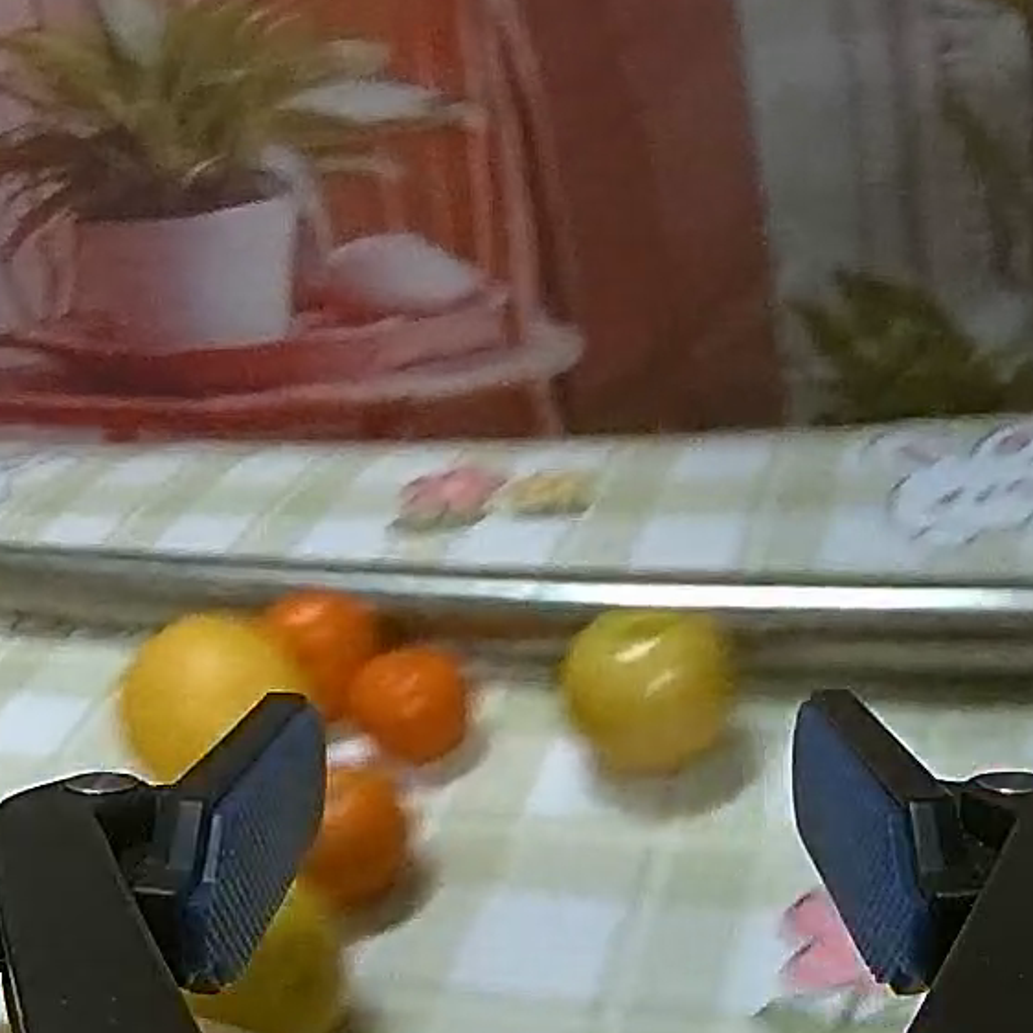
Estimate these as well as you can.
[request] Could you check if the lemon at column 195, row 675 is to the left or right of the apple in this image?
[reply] Left
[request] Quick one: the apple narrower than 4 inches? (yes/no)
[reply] Yes
